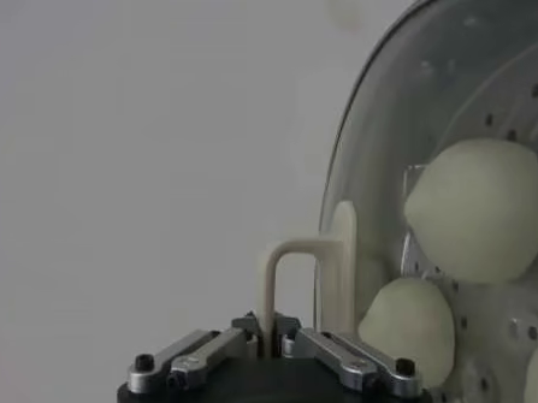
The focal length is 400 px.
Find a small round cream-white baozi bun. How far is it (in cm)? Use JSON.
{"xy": [478, 200], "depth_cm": 19.1}
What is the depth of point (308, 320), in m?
0.521
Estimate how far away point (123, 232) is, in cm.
50.8
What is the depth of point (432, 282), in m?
0.276
